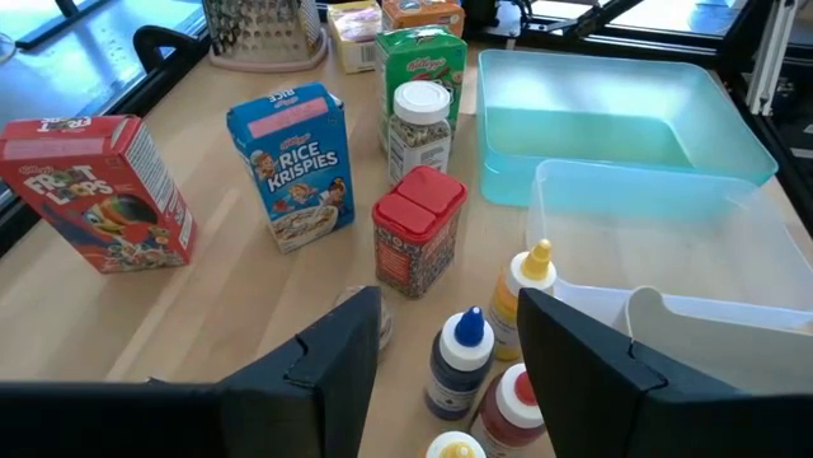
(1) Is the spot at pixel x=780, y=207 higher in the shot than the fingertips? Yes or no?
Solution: Yes.
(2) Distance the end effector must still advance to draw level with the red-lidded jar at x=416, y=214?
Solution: About 17.6 cm.
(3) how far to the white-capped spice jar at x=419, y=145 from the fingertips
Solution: About 25.1 cm.
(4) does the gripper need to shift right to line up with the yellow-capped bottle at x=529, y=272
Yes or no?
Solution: Yes.
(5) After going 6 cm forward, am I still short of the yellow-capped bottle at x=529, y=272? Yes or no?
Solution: Yes.
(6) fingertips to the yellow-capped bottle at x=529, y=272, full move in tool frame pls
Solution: Right by 5.7 cm, down by 4.6 cm and forward by 11.8 cm.
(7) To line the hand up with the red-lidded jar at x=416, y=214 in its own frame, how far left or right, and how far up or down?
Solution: Left by 0.7 cm and down by 2.9 cm.
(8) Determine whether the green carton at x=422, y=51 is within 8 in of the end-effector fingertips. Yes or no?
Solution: No.
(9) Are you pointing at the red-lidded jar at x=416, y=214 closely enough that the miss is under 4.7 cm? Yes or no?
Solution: Yes.
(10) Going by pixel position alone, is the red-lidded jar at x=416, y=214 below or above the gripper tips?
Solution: Above.
